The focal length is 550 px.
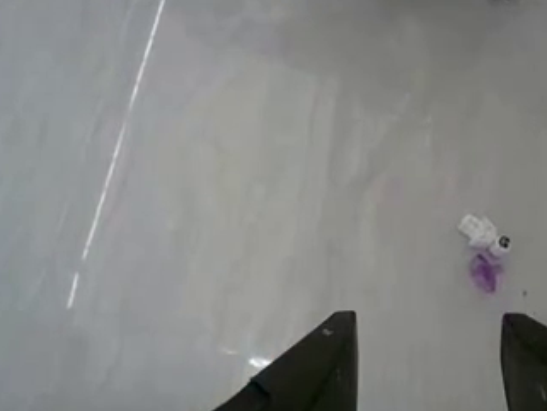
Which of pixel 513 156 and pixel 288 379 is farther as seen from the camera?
pixel 513 156

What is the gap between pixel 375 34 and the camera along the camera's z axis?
0.371 m

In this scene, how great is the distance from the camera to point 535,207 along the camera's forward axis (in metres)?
0.343

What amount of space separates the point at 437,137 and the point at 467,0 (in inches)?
5.06

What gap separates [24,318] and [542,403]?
0.241 m

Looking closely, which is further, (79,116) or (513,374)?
(79,116)

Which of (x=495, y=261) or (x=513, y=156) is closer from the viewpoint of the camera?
(x=495, y=261)

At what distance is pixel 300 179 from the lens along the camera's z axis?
12.51 inches

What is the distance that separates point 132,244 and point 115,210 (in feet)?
0.064

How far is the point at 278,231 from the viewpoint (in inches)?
11.93

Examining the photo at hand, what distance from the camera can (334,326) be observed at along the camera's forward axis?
97mm

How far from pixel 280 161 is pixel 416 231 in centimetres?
8.9

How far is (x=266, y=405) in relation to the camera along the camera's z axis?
68 millimetres

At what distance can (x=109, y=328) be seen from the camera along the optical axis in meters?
0.269

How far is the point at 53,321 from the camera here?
267 millimetres

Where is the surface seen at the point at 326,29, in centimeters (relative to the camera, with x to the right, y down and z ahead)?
(3.5, -11.3, 36.4)

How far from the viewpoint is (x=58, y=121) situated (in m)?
0.305

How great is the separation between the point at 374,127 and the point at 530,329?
0.867ft

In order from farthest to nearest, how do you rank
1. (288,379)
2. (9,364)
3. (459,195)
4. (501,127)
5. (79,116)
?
(501,127)
(459,195)
(79,116)
(9,364)
(288,379)

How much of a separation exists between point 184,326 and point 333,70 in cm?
18.1

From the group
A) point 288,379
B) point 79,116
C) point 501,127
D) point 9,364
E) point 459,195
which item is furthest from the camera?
point 501,127

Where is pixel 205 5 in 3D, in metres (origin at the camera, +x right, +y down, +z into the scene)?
(-0.038, -0.119, 0.351)

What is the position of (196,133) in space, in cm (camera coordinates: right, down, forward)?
(-4.0, -3.8, 31.6)
